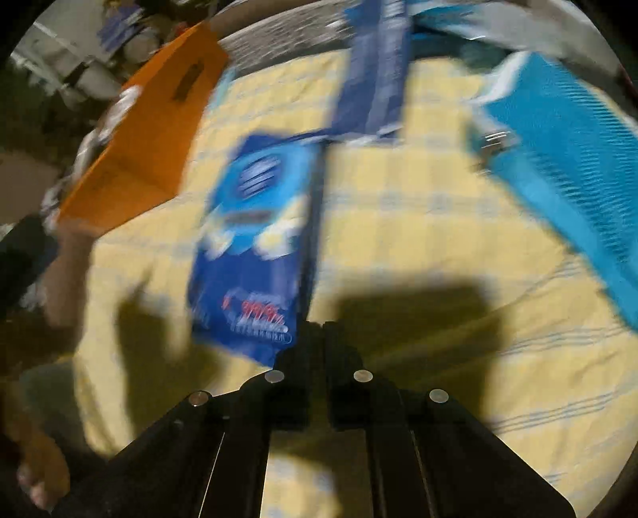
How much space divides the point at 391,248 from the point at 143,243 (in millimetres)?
240

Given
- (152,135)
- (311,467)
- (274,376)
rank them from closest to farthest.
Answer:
(274,376), (311,467), (152,135)

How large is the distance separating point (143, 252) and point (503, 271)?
0.983 feet

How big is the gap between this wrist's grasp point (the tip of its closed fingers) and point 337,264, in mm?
40

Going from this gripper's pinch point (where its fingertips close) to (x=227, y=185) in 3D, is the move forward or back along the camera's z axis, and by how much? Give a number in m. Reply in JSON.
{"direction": "forward", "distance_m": 0.032}

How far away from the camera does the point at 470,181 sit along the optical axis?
0.12 meters

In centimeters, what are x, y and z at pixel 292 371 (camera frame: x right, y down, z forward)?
(-0.8, 3.9, 8.4)

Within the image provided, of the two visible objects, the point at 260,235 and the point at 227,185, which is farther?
the point at 227,185

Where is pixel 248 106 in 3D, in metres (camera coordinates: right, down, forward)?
(-0.069, -0.167, 0.214)

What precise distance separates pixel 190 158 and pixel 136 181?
0.07m

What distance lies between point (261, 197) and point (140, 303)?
16.7cm

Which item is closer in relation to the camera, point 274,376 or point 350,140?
point 274,376

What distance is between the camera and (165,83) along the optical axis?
0.589 feet

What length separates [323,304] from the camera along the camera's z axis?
0.14 meters

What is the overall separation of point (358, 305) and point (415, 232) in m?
0.05

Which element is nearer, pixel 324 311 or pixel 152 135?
pixel 324 311

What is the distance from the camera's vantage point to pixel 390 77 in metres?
0.15

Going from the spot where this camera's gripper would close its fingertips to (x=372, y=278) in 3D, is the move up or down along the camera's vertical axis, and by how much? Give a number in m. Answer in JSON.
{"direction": "up", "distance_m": 0.029}

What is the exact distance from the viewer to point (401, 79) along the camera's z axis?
152 millimetres

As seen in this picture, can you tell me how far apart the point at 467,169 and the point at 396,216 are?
0.06 metres

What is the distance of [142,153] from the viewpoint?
6.79 inches

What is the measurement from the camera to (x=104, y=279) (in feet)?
0.79

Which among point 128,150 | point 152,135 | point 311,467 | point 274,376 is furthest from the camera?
point 152,135

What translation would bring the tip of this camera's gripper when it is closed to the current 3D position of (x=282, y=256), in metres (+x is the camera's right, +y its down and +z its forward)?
(-0.018, -0.041, 0.001)

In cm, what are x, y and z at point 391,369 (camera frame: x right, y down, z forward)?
(4.0, 5.4, 11.3)

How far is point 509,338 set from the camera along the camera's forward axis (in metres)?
0.09

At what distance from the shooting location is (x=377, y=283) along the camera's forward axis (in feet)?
0.42
